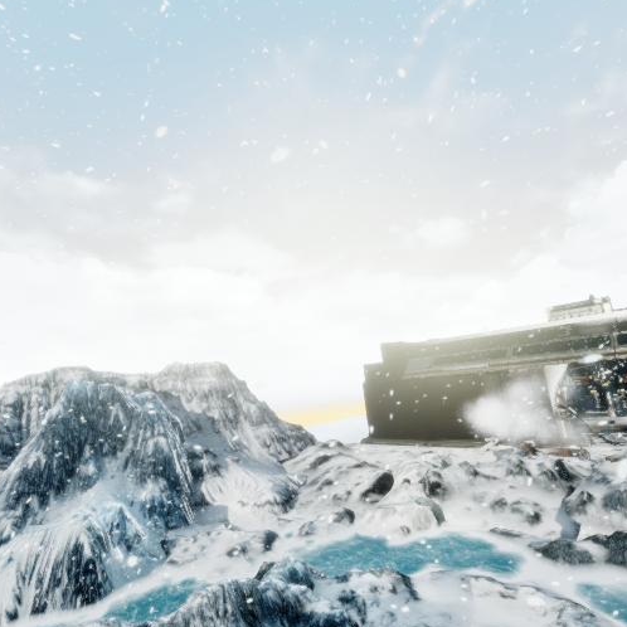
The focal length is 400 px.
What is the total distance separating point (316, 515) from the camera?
13059 mm

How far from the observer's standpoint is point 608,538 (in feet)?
29.3

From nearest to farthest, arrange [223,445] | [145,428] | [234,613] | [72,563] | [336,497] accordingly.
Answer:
[234,613]
[72,563]
[336,497]
[145,428]
[223,445]

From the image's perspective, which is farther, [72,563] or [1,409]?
[1,409]

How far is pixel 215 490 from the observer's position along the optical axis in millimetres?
14922

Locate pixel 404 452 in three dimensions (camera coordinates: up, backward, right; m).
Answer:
(-5.54, -16.49, 3.62)

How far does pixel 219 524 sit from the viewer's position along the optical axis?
1282cm

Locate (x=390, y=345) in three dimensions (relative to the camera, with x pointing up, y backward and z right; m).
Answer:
(-1.85, -23.61, 4.46)

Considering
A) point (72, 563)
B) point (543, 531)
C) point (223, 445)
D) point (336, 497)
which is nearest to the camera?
point (72, 563)

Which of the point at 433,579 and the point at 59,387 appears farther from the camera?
the point at 59,387

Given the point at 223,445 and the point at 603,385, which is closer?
the point at 223,445

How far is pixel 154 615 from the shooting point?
8816 mm

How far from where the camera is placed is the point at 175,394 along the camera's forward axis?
20183 mm

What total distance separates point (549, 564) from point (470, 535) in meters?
2.28

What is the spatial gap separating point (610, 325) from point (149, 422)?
18.5 metres

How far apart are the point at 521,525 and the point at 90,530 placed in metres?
10.6

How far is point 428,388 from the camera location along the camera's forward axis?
734 inches

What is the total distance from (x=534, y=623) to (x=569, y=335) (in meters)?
12.7

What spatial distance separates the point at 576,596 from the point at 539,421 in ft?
27.6

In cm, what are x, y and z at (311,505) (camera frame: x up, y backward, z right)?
(-634, -1375, -8)

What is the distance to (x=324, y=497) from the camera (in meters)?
13.9

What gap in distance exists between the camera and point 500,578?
8.49 meters

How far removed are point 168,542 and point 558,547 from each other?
9603 mm
